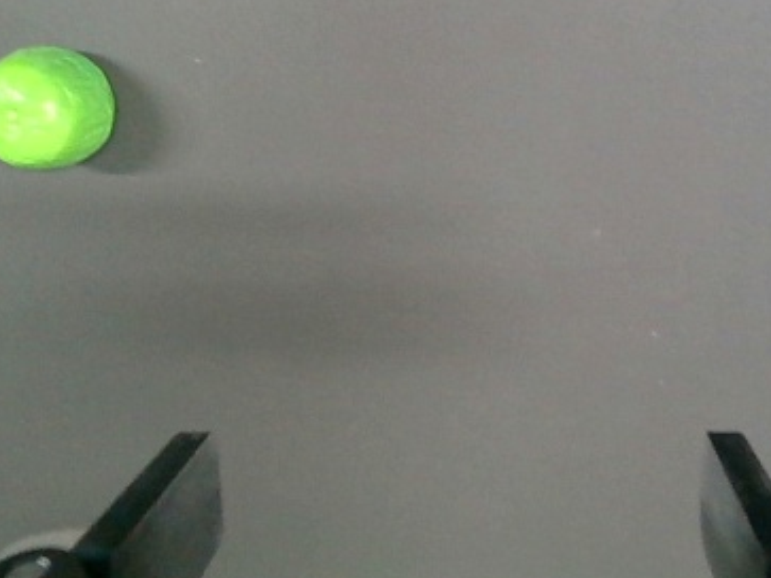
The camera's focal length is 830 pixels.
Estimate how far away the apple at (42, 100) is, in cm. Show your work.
Real size ≈ 7.6 cm
Edges: (42, 47), (42, 168)
Size in the image = 168 - 47 = 121 px
Depth = focal length · real size / size in the image = 830 · 7.6 / 121 = 52.1 cm
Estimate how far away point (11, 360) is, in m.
0.59
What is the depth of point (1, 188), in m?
0.56
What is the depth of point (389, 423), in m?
0.60
